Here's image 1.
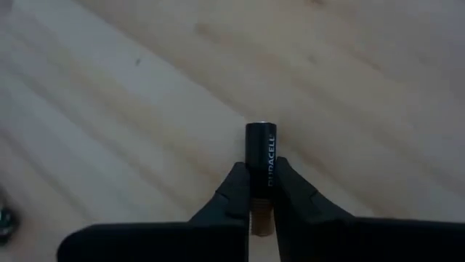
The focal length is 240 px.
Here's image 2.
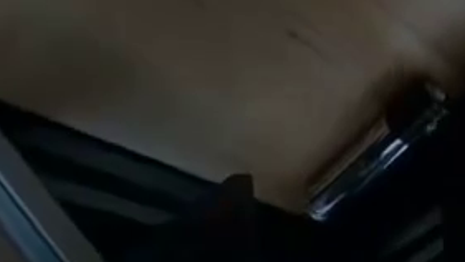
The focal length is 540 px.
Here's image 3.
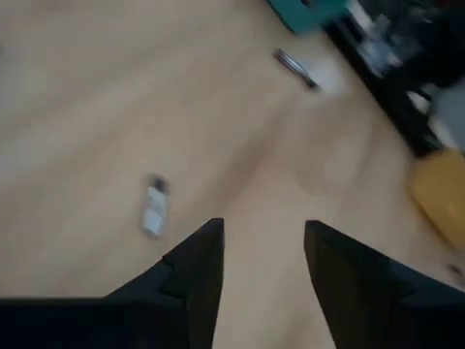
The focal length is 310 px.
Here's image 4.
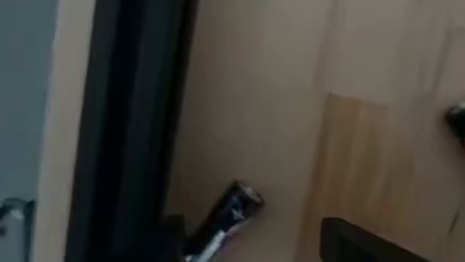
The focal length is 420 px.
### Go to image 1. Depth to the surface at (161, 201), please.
4.6in

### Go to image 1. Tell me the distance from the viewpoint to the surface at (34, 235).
5.1in

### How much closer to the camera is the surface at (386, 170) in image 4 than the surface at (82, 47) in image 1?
0.8in

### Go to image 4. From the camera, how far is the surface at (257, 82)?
4.3in

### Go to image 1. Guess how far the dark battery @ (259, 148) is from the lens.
3.7in

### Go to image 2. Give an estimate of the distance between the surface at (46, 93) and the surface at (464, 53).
3.4in

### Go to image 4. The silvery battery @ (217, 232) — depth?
4.4in

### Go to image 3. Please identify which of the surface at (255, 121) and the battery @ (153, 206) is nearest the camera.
The battery @ (153, 206)

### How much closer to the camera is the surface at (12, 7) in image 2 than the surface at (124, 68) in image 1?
1.2in

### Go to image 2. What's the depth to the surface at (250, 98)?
4.5in

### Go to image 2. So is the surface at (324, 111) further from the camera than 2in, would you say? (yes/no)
Yes

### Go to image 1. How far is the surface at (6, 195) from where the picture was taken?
5.2in

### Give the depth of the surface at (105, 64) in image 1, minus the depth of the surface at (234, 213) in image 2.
1.4in

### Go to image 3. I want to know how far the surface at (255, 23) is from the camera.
15.3in

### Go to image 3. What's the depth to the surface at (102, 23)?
10.3in

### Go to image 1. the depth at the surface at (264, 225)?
3.7in

